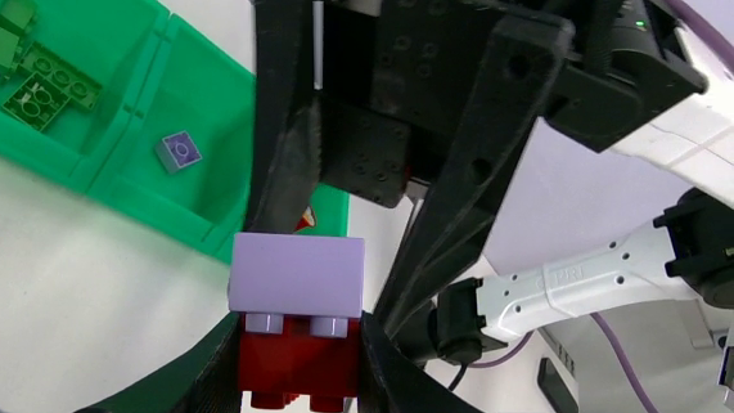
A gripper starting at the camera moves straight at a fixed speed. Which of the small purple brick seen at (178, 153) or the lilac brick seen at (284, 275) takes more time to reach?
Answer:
the small purple brick
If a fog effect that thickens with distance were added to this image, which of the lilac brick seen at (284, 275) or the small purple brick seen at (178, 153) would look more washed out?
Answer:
the small purple brick
